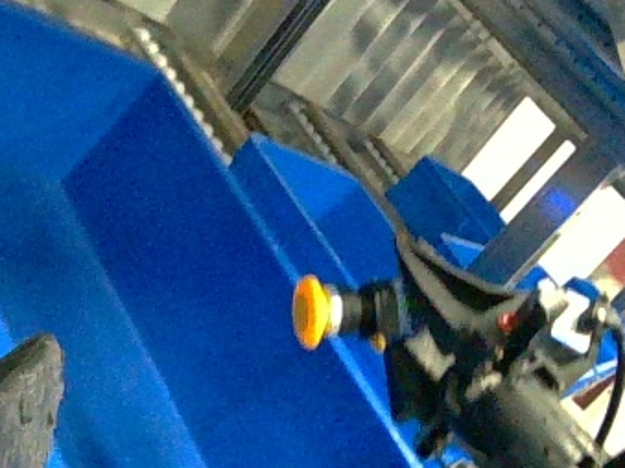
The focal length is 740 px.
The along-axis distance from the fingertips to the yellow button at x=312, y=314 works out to 0.234 m.
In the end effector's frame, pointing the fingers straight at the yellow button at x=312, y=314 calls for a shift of 0.001 m right and 0.176 m down.
